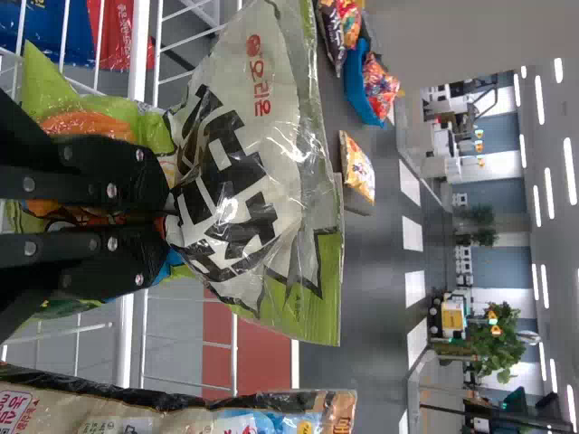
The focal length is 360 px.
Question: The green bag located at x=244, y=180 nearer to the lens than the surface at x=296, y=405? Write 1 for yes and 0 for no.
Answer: 1

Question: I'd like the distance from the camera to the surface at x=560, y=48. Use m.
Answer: approximately 1.543m

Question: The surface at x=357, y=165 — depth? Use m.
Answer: approximately 1.151m

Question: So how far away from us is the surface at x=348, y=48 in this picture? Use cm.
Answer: approximately 121.9cm

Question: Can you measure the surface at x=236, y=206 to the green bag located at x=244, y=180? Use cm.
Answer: approximately 1.2cm

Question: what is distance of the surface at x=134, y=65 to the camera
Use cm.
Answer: approximately 27.3cm

